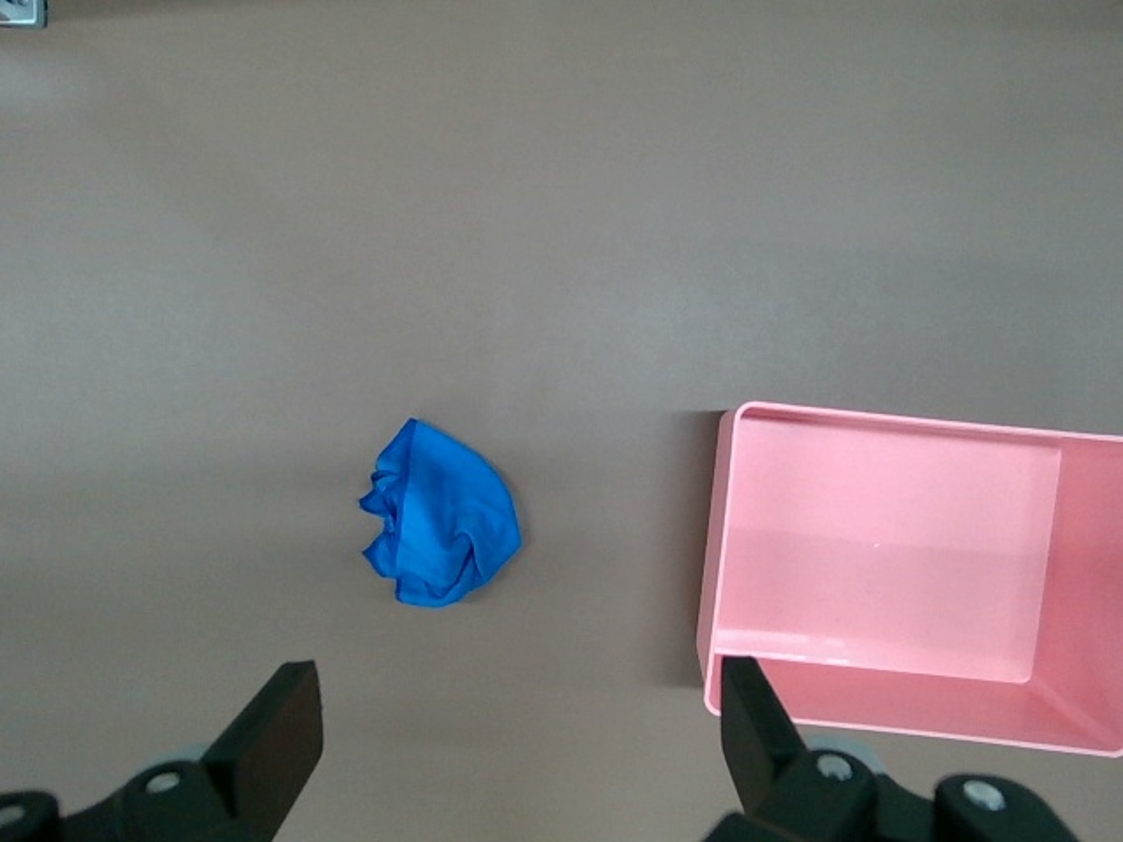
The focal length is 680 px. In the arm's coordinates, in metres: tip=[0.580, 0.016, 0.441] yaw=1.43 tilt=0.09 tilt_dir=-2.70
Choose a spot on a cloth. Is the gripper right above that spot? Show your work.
Cloth: pixel (443, 500)
Going straight down, the gripper lands at: (574, 471)
Error right in the picture: about -0.114 m
Error up in the picture: about -0.022 m
Picture right, in the arm's axes = (cos(yaw), sin(yaw)) = (cos(1.43), sin(1.43)) = (0.140, 0.990)
Picture up, in the arm's axes = (-sin(yaw), cos(yaw)) = (-0.990, 0.140)
Move = error right * picture right + error up * picture up = -0.114 * (0.140, 0.990) + (-0.022) * (-0.990, 0.140) = (0.006, -0.116) m
New position = tip + move = (0.580, 0.016) + (0.006, -0.116) = (0.586, -0.100) m
Length of the move = sqrt(0.006^2 + (-0.116)^2) = 0.116 m
Lined up (within 0.02 m)? 0.116 >= 0.02, so no
